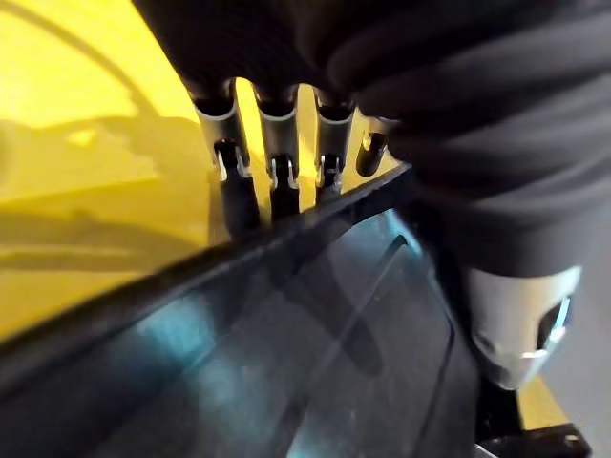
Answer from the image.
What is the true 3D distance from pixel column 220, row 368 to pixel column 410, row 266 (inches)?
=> 3.7 inches
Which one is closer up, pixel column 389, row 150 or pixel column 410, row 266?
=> pixel column 389, row 150
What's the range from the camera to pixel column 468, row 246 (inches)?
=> 2.7 inches
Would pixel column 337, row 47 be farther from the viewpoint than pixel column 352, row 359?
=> no
